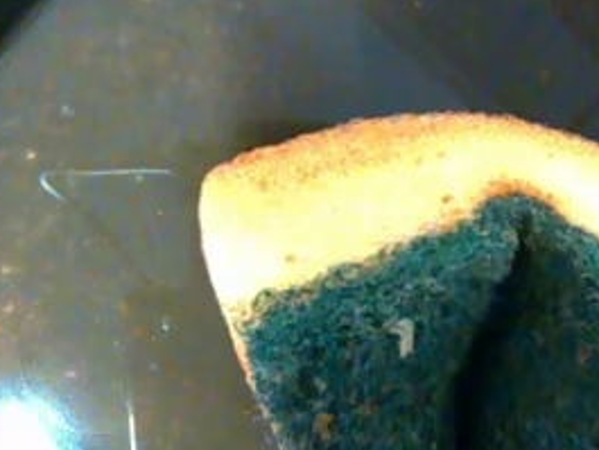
What is the depth value of the surface at (313,114)? A rough figure will do.
It's 6 in away.

What is the depth value of the surface at (1,446)? A rough figure will do.
It's 6 in away.

What is the depth value of the surface at (175,256)? A rough figure will do.
It's 6 in away.

